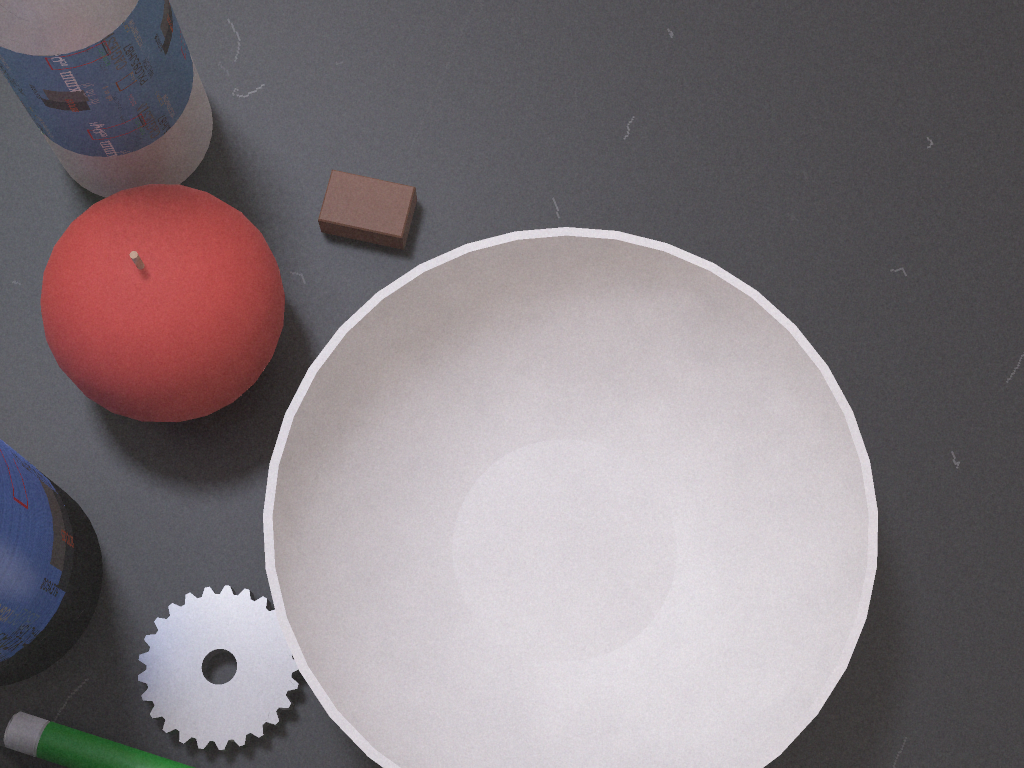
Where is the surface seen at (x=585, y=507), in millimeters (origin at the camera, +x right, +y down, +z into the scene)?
(26, 43, 571)

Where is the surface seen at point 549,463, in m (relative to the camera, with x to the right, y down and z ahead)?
(0.013, 0.028, 0.576)

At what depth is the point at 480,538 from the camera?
0.568 metres

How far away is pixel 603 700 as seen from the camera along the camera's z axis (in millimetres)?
549

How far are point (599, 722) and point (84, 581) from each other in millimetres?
179

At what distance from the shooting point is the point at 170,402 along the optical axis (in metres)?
0.535

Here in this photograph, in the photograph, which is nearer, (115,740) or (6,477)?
(6,477)

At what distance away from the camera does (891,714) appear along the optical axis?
0.556 m

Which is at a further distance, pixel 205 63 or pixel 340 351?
pixel 205 63

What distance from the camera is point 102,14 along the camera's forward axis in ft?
1.601

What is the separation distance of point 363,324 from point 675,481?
4.95 inches

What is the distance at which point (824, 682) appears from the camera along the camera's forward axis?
497mm

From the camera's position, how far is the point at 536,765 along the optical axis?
0.526 metres

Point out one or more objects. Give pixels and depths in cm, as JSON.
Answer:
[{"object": "block", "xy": [367, 209], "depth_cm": 59.3}]

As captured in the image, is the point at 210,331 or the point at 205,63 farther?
the point at 205,63

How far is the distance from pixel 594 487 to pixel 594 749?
9.3cm

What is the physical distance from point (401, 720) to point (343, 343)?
0.123 meters

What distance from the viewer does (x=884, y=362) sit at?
0.590 metres
